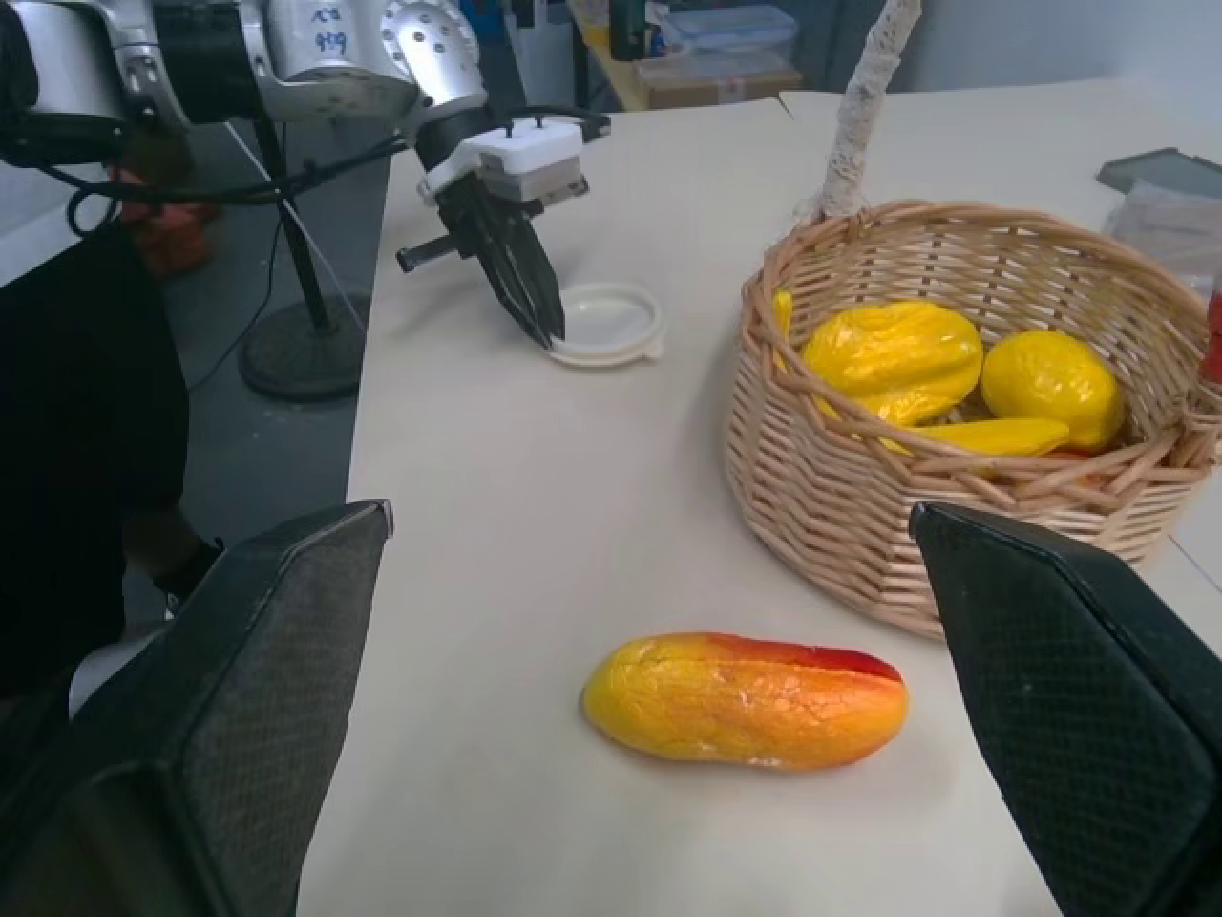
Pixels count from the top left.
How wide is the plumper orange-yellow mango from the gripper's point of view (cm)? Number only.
4.1
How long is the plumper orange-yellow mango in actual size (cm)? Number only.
10.7
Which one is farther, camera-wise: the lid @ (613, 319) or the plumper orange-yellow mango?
lid
